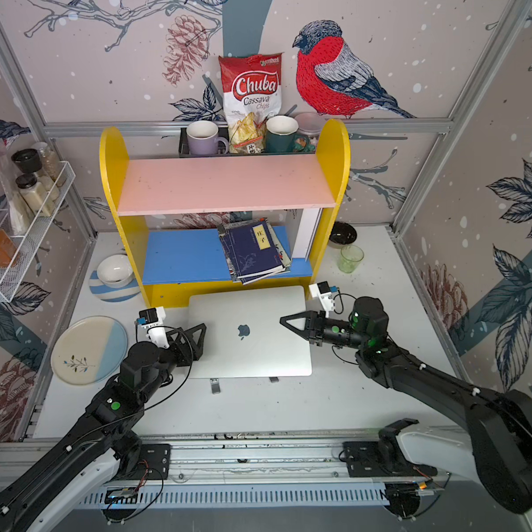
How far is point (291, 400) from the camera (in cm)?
83.9
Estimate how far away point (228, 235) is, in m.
0.991
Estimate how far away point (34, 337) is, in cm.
92.5
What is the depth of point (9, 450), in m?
0.786
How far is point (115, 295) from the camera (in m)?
1.038
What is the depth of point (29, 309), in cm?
91.6
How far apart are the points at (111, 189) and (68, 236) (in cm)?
57.2
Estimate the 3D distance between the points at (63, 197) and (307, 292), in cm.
69.4
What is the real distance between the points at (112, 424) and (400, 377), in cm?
51.7
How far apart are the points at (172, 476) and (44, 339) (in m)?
0.557
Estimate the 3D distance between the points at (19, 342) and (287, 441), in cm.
74.4
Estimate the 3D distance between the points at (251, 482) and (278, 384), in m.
0.232
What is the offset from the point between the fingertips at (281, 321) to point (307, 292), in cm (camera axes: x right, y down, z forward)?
6.5, -6.9, 1.0
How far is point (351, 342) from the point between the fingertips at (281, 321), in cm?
16.2
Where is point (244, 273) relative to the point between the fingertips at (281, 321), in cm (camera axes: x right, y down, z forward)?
-8.3, -11.0, 12.2
